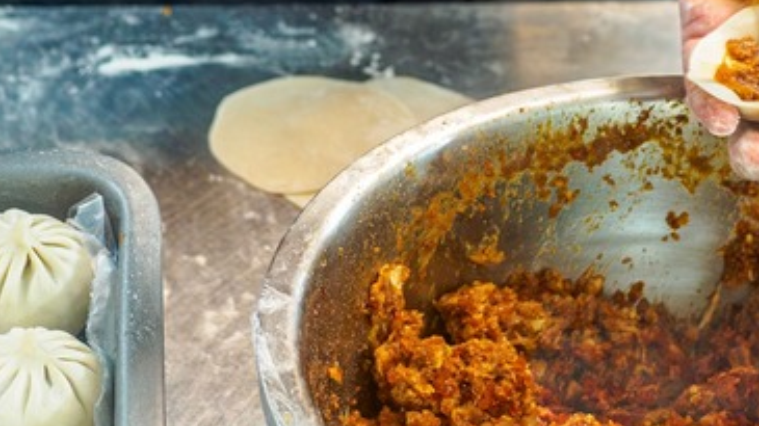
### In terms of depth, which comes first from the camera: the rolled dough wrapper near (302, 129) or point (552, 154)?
Point (552, 154).

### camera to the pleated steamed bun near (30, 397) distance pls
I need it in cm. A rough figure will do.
80 cm.

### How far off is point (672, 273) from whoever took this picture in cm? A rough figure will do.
92 cm.

